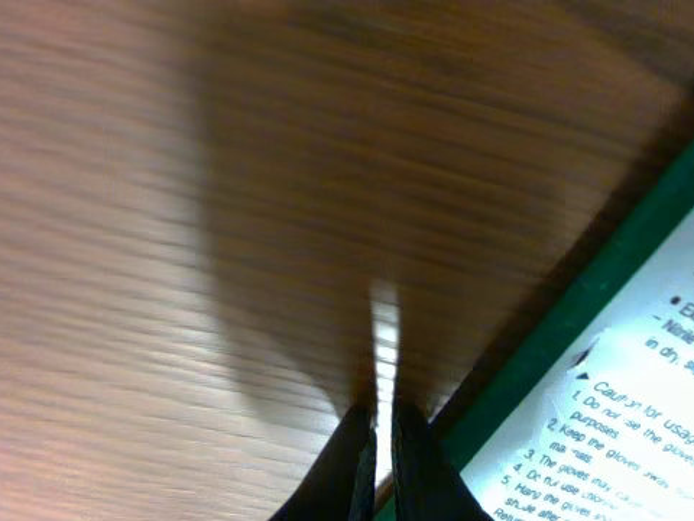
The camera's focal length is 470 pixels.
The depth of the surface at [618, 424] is 3 inches.
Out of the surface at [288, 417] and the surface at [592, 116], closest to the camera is the surface at [592, 116].
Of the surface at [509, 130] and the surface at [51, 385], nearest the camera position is the surface at [509, 130].
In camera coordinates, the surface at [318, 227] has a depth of 3 inches.
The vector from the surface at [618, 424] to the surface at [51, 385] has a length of 4 inches.
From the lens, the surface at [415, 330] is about 3 inches away.
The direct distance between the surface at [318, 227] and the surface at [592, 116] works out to 2 inches.
